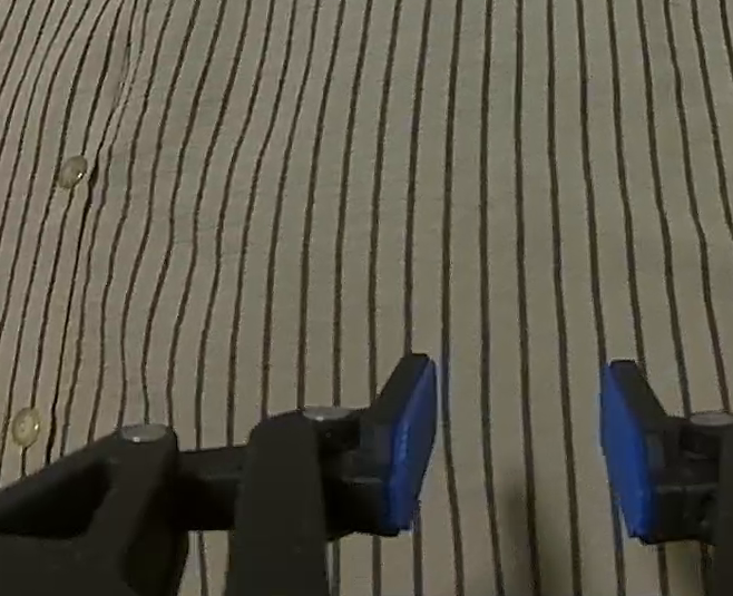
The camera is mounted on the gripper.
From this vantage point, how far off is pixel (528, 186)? roughly 25.9 centimetres
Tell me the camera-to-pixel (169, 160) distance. roughly 29.8 centimetres
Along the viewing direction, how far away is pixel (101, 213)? roughly 29.9 centimetres
